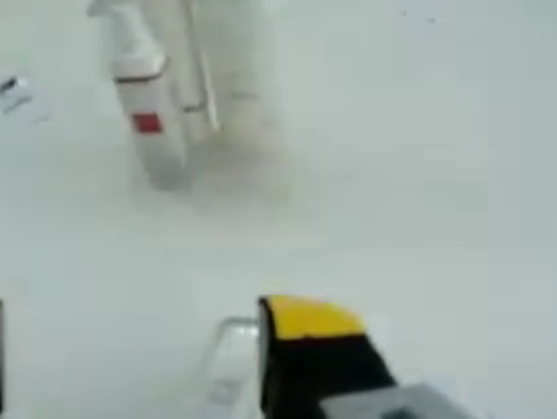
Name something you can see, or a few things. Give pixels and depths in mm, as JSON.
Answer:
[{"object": "tabletop", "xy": [458, 137], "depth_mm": 275}]

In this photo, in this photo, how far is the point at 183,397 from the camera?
0.588ft

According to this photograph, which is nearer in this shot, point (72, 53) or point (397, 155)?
point (397, 155)

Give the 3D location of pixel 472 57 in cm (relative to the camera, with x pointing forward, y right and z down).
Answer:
(33.1, 17.9, -11.4)

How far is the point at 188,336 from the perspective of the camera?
199 millimetres

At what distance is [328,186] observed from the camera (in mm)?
256

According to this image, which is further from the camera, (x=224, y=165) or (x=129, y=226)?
(x=224, y=165)

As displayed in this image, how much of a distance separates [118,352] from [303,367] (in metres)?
0.14

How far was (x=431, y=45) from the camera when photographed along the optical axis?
0.34 metres

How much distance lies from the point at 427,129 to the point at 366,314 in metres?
0.14

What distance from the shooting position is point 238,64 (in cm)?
21.4

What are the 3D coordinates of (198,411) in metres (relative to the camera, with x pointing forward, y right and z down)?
(0.175, -0.028, 0.092)

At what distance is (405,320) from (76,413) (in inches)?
6.25

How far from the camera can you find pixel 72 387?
7.00 inches

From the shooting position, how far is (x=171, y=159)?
239mm

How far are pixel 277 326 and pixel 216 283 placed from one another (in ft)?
0.40

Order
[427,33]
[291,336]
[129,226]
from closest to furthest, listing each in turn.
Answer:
[291,336]
[129,226]
[427,33]

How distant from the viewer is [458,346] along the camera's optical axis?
0.19 meters
